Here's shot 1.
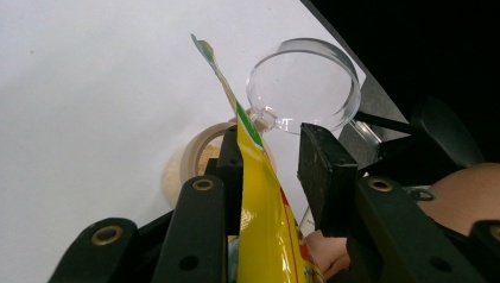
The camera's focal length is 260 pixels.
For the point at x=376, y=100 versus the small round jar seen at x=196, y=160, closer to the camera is the small round jar seen at x=196, y=160.
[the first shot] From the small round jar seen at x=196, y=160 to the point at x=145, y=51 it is 6.5 inches.
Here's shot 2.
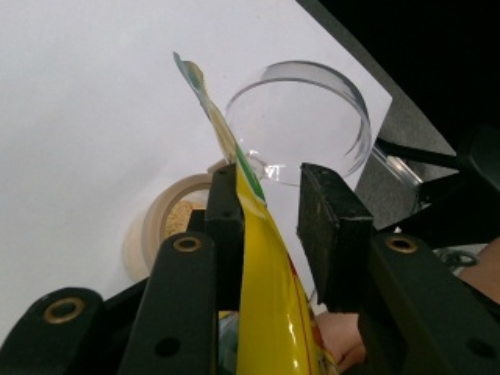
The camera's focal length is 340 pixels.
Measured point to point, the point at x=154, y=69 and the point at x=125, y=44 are 1.3 inches apart.
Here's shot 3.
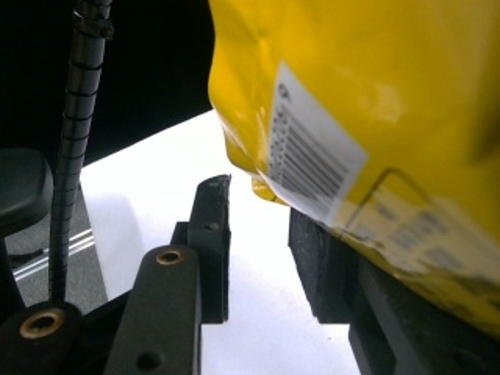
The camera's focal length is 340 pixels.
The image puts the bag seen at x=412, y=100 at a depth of 1.6 inches.
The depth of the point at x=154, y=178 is 12.9 inches.
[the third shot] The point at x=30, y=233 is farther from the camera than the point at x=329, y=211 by 44.2 inches.
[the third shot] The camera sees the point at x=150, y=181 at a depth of 12.9 inches.
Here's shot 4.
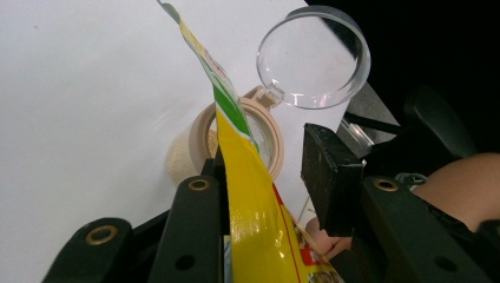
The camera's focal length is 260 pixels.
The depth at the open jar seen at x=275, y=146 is 8.8 inches.
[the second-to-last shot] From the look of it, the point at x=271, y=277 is 9.5 inches from the camera.
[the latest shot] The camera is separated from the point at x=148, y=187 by 9.7 inches.
